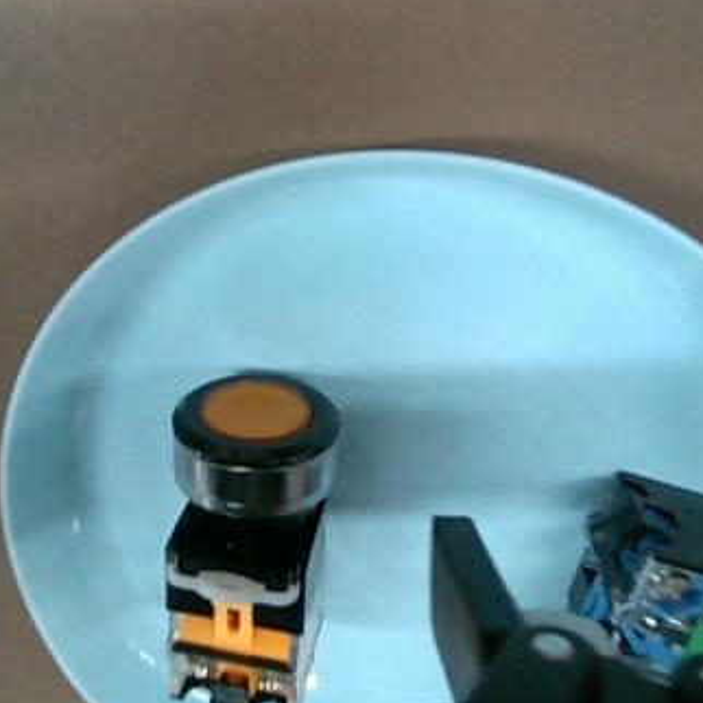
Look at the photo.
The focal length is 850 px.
* **lens-to-light blue plate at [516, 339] distance:** 7 in
* **Vertical end effector aim correction toward the light blue plate (wrist cam):** Up
